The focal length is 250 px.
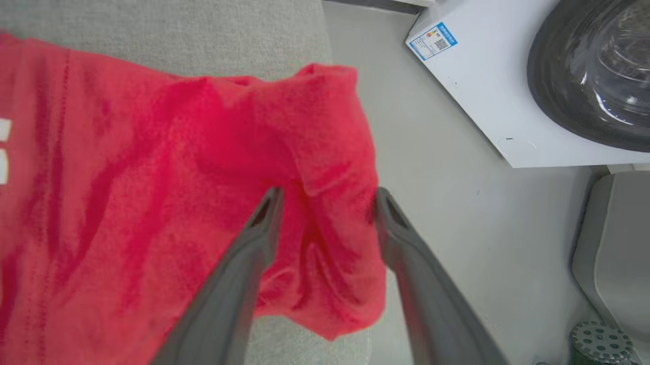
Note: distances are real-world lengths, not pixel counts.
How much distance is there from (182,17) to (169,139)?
0.09m

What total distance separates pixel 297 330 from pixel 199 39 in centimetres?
20.9

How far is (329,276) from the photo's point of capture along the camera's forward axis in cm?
12.3

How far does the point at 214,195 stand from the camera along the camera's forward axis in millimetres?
132

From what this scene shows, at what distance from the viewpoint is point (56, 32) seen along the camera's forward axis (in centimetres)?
12.2

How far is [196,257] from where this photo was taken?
128mm

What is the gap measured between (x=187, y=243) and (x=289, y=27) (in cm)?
16.8

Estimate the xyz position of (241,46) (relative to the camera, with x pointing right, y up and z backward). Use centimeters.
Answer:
(-5.6, 9.2, -16.9)

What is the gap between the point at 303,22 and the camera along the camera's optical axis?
19.4cm

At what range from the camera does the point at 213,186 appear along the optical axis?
0.13 meters

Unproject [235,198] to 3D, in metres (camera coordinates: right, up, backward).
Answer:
(-0.047, -0.010, -0.133)

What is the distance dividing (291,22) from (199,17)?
2.60 inches

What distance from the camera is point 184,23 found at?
15.2cm

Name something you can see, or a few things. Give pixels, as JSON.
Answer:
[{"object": "white washing machine", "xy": [482, 76]}, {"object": "red garment", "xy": [153, 177]}]

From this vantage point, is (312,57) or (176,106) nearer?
(176,106)

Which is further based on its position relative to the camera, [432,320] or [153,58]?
[153,58]

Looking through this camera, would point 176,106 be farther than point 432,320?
Yes

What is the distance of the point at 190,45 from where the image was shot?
0.503 ft
